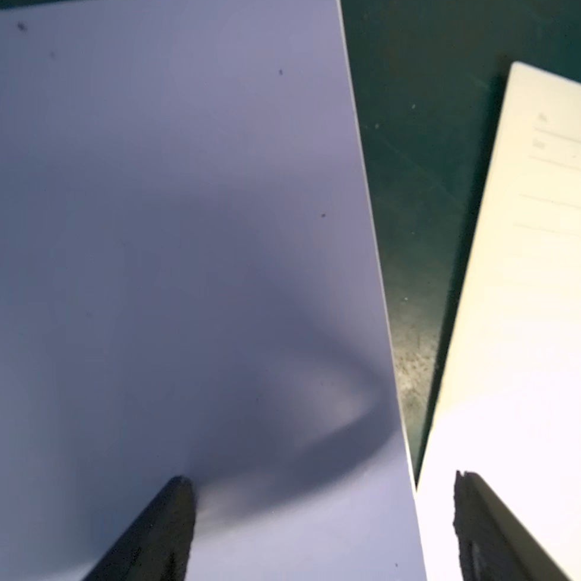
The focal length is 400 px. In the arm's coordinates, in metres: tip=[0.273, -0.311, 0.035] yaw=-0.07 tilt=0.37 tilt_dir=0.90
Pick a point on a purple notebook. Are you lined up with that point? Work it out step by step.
Purple notebook: at (70, 250)
Going straight down, the gripper lands at: (311, 420)
Offset right in the image ~ -0.058 m
Offset up in the image ~ 0.049 m
Image right, in the arm's axes = (cos(yaw), sin(yaw)) = (cos(-0.07), sin(-0.07)) = (0.998, -0.070)
Image up, in the arm's axes = (-sin(yaw), cos(yaw)) = (0.070, 0.998)
Move = offset right * image right + offset up * image up = -0.058 * (0.998, -0.070) + 0.049 * (0.070, 0.998) = (-0.054, 0.053) m
Target = tip + move = (0.273, -0.311) + (-0.054, 0.053) = (0.219, -0.258) m
Distance to move = sqrt((-0.054)**2 + 0.053**2) = 0.076 m
Lined up (within 0.02 m)? 0.076 >= 0.02, so no
